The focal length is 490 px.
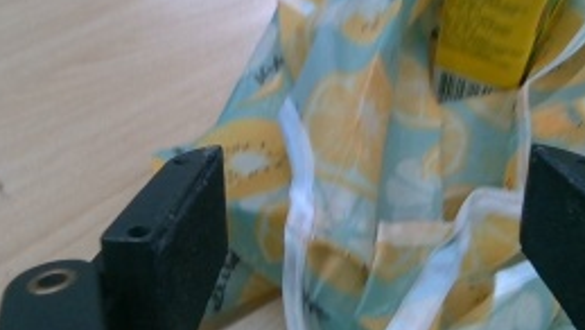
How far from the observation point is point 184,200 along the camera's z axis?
8.1 cm

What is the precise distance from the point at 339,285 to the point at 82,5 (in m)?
0.272

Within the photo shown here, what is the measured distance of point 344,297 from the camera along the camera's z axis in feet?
0.542

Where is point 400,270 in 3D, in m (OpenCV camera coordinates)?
(0.037, 0.036, 0.166)

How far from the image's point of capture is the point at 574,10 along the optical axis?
210mm

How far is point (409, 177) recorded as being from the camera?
18.6 centimetres

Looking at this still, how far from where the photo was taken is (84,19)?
322 mm

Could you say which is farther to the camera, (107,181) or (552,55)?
(107,181)

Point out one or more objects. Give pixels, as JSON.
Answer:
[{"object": "cloth", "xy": [376, 220]}]

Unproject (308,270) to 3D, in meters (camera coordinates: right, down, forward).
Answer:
(0.006, 0.035, 0.165)

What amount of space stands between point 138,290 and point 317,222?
101 mm

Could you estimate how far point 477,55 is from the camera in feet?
0.685

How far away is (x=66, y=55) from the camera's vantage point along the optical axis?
299 mm

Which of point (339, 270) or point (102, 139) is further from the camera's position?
point (102, 139)

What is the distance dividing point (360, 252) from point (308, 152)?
40mm

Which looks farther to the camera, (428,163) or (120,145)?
(120,145)

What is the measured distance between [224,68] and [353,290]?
160mm

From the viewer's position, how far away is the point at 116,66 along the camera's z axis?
0.288m
